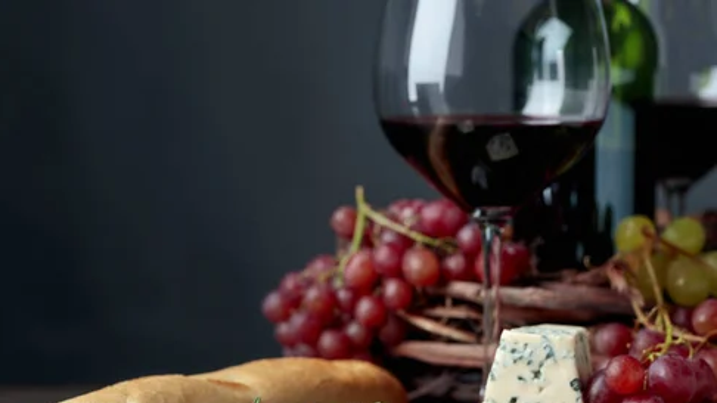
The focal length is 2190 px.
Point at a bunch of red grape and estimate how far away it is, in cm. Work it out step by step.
Position in the image: (378, 279)
Edge pixels: (275, 329), (478, 229)
Apparent span = √((478 − 275)² + (329 − 229)²) = 226 px
True span ≈ 11.7 cm
Distance from the camera = focal length × true span ÷ apparent span = 2190 × 11.7 ÷ 226 = 113.4 cm
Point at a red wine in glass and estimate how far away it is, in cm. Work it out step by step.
Position in the image: (490, 154)
Edge pixels: (393, 145), (582, 154)
Apparent span = √((582 − 393)² + (154 − 145)²) = 189 px
True span ≈ 8.5 cm
Distance from the camera = focal length × true span ÷ apparent span = 2190 × 8.5 ÷ 189 = 98.5 cm
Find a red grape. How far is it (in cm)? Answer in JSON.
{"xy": [672, 380], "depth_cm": 89.0}
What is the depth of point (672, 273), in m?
1.020
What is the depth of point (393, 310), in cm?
111.7
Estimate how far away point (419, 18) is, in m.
0.961
